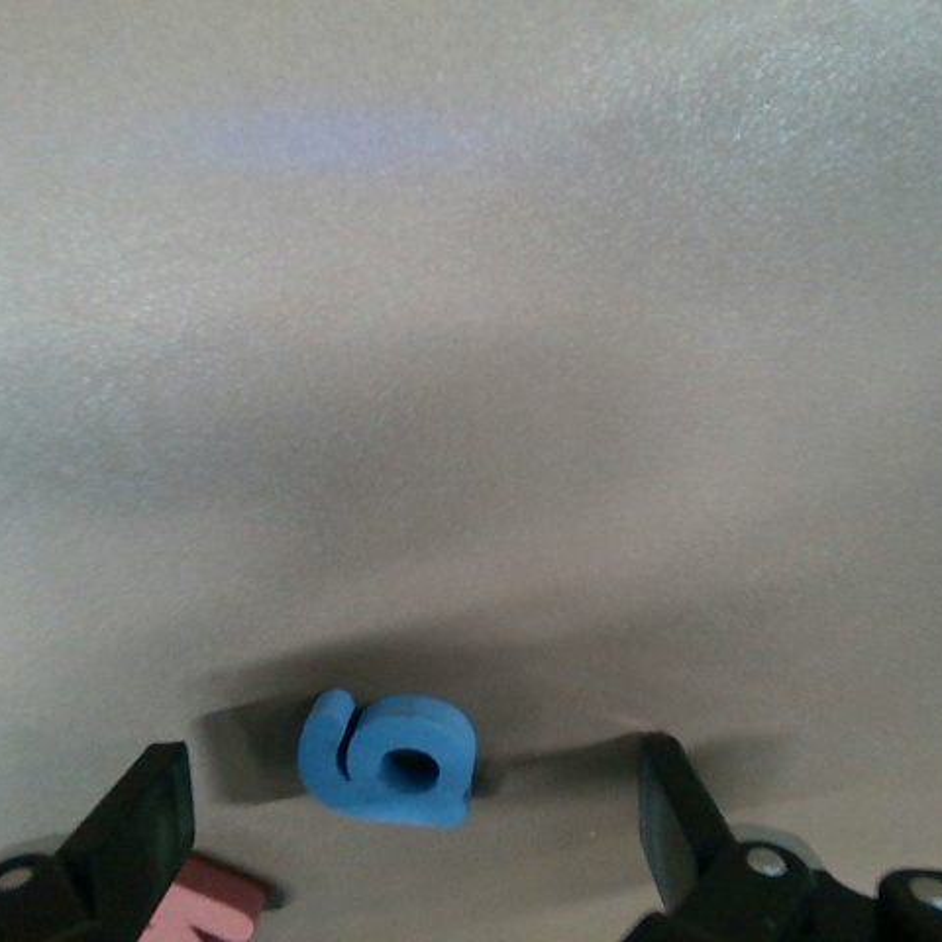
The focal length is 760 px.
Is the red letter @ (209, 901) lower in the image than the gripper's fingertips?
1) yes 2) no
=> 1) yes
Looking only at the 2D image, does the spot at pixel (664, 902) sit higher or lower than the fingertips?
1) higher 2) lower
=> 2) lower
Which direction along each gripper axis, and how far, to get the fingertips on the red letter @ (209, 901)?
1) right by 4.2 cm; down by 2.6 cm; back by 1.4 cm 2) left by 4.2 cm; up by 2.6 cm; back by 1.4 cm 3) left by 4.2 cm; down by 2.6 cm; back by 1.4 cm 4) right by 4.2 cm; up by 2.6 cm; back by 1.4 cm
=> 3) left by 4.2 cm; down by 2.6 cm; back by 1.4 cm
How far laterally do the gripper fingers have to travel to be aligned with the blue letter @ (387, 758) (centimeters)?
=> left by 0.5 cm
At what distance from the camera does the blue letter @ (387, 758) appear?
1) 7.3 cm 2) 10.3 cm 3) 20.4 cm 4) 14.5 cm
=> 4) 14.5 cm
